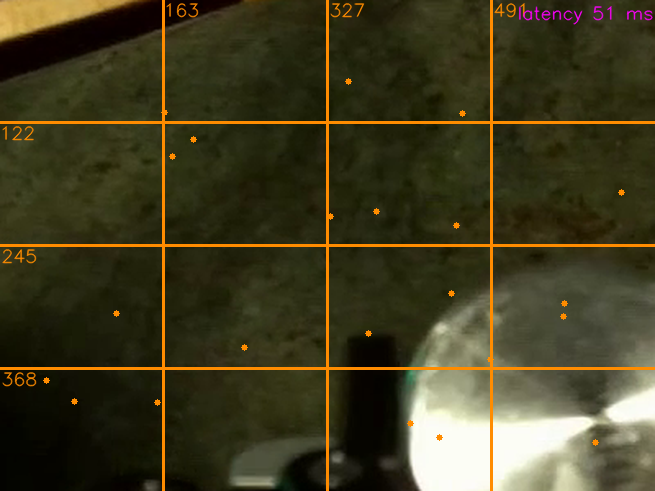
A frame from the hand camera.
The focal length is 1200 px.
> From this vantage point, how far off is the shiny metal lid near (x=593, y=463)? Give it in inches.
5.4 inches
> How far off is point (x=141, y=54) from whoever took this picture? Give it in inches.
14.8 inches
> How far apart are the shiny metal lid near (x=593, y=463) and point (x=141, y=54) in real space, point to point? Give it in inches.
10.6 inches
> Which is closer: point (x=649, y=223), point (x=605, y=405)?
point (x=605, y=405)
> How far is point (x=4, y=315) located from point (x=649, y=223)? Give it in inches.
7.6 inches
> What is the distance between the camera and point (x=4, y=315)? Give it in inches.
12.8 inches
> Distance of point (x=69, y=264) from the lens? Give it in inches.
13.2 inches
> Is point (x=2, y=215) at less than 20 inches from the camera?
yes
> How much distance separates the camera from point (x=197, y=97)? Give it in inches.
14.6 inches
